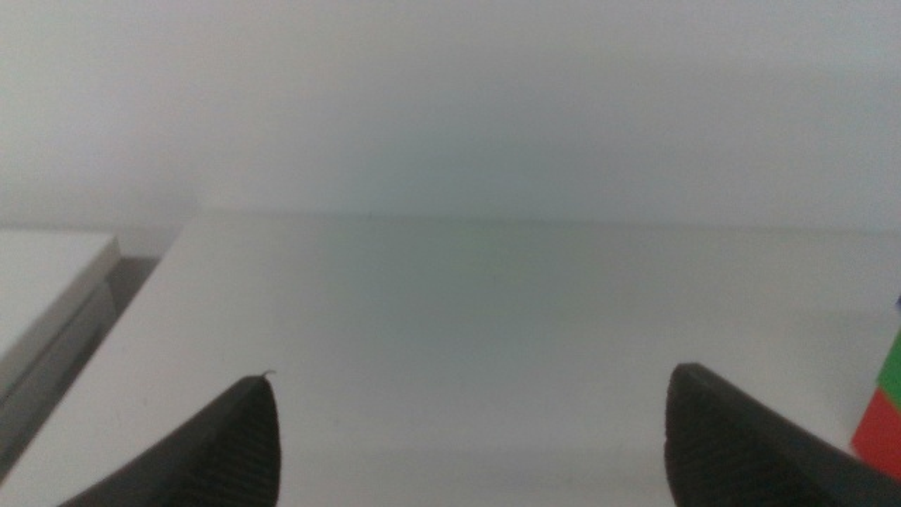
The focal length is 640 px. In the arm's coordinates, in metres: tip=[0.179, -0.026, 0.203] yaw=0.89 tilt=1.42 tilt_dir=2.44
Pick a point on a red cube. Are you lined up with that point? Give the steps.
Red cube: at (881, 428)
Going straight down, the gripper lands: below the picture
Error right in the picture ~ 0.264 m
Error up in the picture ~ 0.182 m
Picture right, in the arm's axes = (cos(yaw), sin(yaw)) = (cos(0.89), sin(0.89)) = (0.629, 0.777)
Picture up, in the arm's axes = (-sin(yaw), cos(yaw)) = (-0.777, 0.629)
Move = error right * picture right + error up * picture up = 0.264 * (0.629, 0.777) + 0.182 * (-0.777, 0.629) = (0.025, 0.320) m
Goal = tip + move = (0.179, -0.026) + (0.025, 0.320) = (0.204, 0.294) m
Length of the move = sqrt(0.025**2 + 0.320**2) = 0.321 m
Lined up (within 0.02 m)? 0.321 >= 0.02, so no
